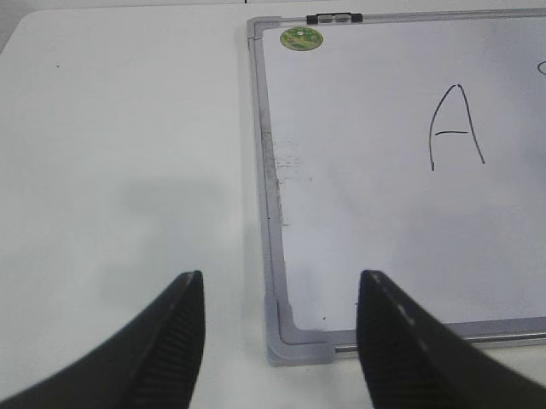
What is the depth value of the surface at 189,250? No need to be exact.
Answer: About 35 centimetres from the camera.
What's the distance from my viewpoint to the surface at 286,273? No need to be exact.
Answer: Looks like 33 centimetres.
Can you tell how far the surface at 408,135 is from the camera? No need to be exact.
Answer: Depth: 43 centimetres.
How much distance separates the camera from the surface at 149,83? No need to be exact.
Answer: Approximately 50 centimetres.
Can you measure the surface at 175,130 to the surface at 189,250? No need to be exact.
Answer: It's about 15 centimetres.
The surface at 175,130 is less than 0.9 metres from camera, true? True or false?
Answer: True
